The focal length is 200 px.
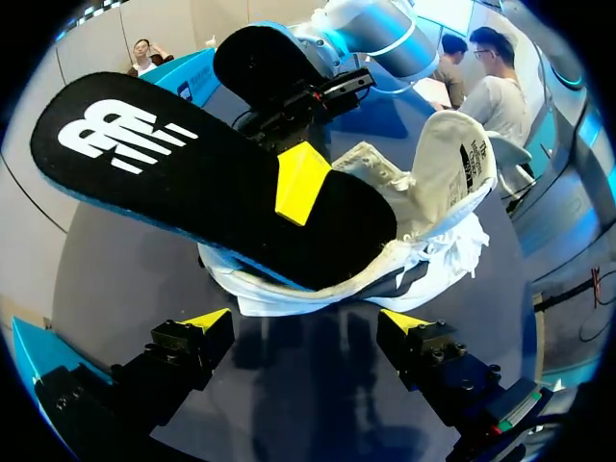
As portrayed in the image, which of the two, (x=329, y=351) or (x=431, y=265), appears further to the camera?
(x=329, y=351)

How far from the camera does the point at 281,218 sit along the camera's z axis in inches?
3.92

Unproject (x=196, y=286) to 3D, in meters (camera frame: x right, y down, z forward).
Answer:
(-0.120, 0.056, 0.195)

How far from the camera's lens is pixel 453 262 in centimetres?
15.0

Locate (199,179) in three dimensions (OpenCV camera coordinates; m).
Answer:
(-0.041, -0.021, 0.068)

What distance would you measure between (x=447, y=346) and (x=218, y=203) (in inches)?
4.43

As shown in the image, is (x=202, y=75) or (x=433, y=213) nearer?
(x=433, y=213)

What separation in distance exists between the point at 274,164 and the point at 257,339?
15.9 centimetres

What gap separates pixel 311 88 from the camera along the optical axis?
0.390 feet

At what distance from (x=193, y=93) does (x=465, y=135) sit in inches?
19.93

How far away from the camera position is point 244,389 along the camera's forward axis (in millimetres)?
148

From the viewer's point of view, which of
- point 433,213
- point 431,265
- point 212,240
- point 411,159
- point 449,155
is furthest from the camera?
point 411,159

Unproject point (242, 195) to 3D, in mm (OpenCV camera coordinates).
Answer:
(-28, -17, 84)

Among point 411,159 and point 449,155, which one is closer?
point 449,155

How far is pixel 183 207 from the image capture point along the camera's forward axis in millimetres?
64

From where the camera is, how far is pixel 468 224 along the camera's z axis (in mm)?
150

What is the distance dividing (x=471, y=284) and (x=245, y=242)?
274 mm

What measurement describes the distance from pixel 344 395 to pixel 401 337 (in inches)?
4.81

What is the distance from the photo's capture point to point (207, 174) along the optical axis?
2.78 inches

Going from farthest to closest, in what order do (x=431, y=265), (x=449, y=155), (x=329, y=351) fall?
(x=329, y=351) → (x=431, y=265) → (x=449, y=155)

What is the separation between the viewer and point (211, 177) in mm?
72

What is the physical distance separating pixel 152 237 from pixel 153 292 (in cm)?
7.9

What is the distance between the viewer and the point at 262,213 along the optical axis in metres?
0.09
